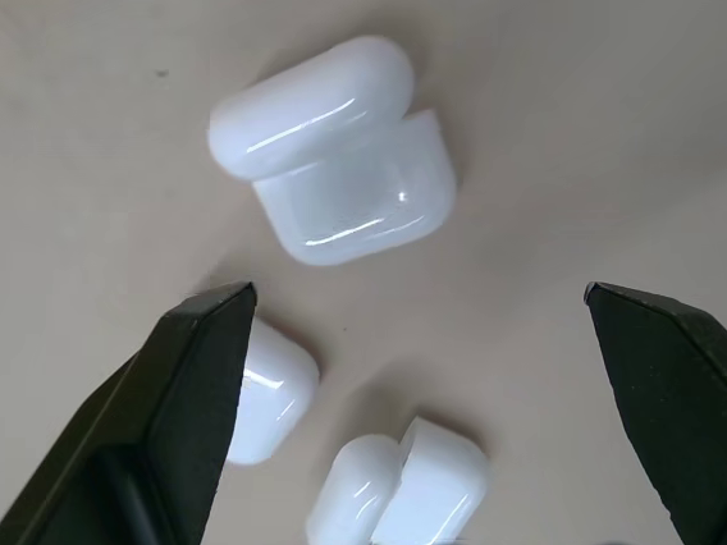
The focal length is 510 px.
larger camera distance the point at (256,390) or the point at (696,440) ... point at (256,390)
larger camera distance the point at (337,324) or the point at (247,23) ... point at (337,324)
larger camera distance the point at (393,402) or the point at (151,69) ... point at (393,402)
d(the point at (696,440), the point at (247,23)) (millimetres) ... 121
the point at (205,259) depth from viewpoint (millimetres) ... 145
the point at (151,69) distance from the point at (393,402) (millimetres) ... 116
